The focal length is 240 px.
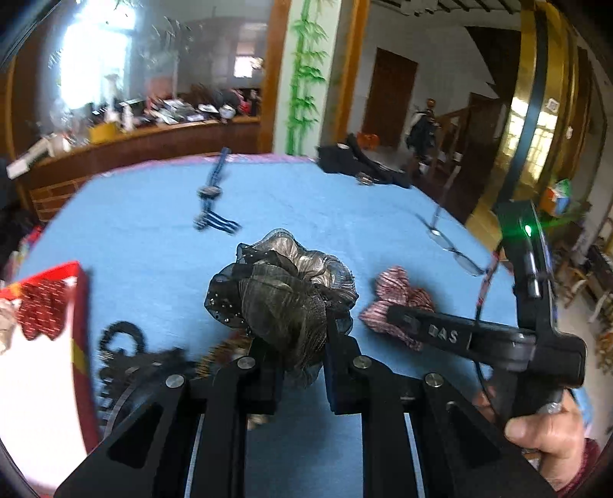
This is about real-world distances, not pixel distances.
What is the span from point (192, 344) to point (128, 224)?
251mm

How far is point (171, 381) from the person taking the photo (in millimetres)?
64

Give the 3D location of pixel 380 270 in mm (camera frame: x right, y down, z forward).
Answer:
(99, 17, 295)

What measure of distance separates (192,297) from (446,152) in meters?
3.35

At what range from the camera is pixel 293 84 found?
692mm

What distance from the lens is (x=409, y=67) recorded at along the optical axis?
306.2 cm

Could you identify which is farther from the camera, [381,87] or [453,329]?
[381,87]

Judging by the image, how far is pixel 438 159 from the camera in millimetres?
2552

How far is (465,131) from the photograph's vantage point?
7.177 ft

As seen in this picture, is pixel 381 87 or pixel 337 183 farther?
pixel 381 87

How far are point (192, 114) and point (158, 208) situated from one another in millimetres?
428

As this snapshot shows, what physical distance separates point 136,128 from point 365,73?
419.4cm

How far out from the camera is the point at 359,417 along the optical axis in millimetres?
153

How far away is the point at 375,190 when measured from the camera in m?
0.50

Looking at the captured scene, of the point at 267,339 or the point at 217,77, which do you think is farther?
the point at 217,77

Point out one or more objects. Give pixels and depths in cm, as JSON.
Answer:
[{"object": "grey scrunchie", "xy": [280, 287], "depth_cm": 8.7}]

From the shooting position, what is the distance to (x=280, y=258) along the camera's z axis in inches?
5.70

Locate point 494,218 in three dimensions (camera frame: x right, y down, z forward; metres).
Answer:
(1.538, -0.311, 1.441)
